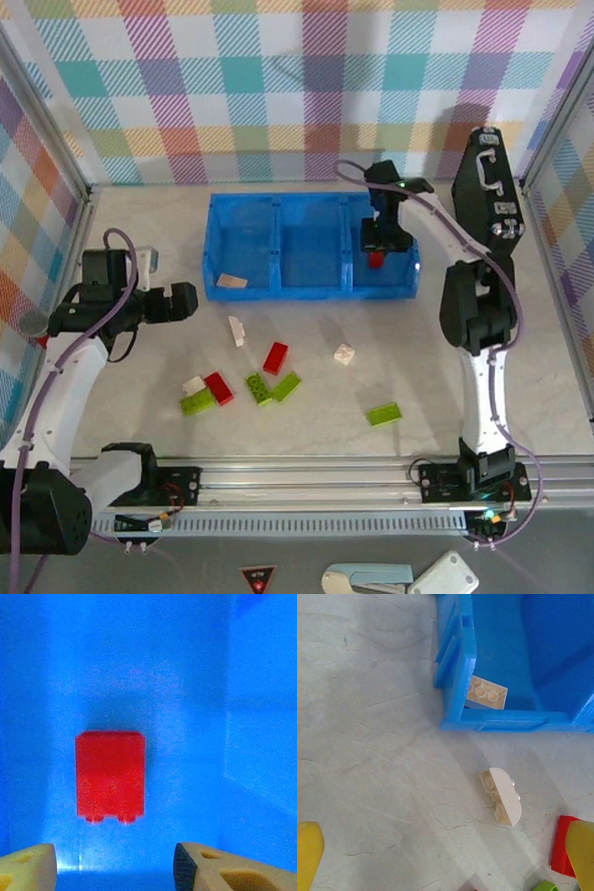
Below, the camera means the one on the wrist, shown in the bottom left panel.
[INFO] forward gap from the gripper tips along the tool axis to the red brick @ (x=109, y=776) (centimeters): 4.5
